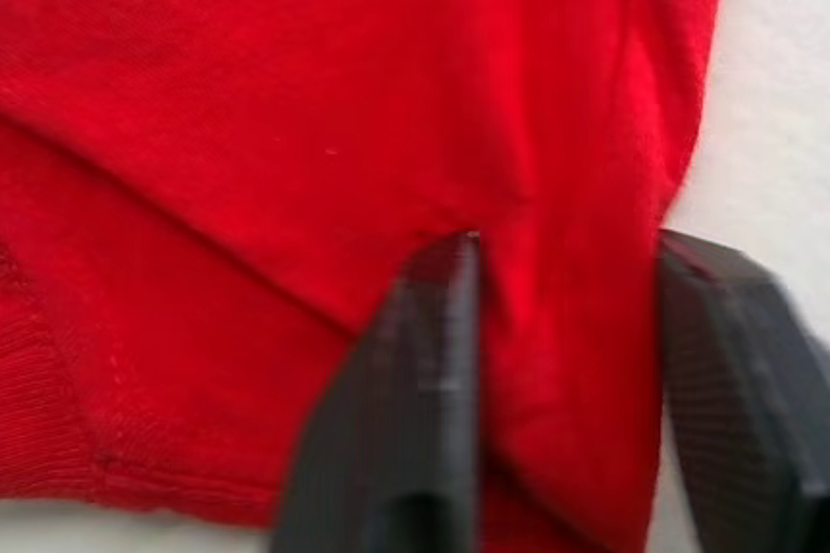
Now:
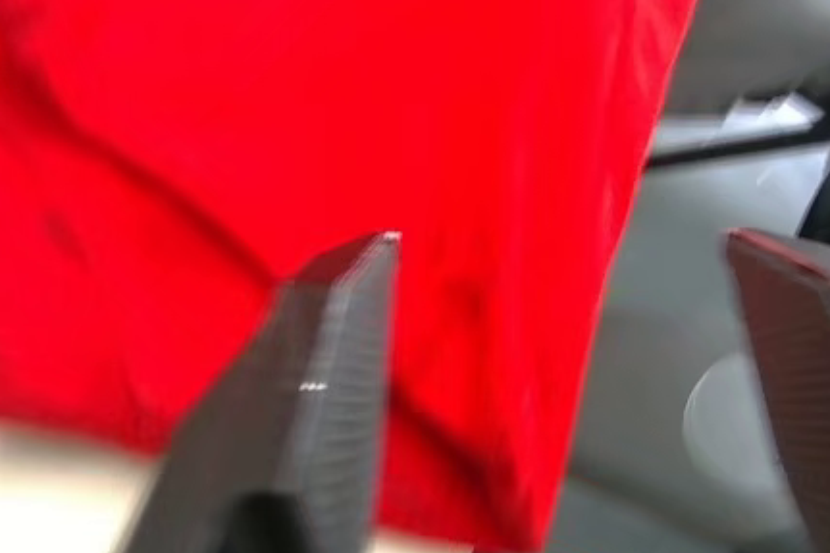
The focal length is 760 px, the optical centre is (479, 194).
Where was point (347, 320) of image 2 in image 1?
on the gripper
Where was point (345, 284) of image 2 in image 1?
on the gripper
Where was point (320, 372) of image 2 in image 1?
on the gripper
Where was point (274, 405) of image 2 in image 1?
on the gripper
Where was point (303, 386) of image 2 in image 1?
on the gripper
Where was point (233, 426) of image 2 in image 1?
on the gripper
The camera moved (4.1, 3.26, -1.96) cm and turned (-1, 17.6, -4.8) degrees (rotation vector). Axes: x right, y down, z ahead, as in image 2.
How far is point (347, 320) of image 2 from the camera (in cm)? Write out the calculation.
Match in image 1: it moves with the camera, so can't triangulate
Estimated depth: about 7.3 cm
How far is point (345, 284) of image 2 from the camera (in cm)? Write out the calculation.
Match in image 1: it moves with the camera, so can't triangulate
Estimated depth: about 7.5 cm
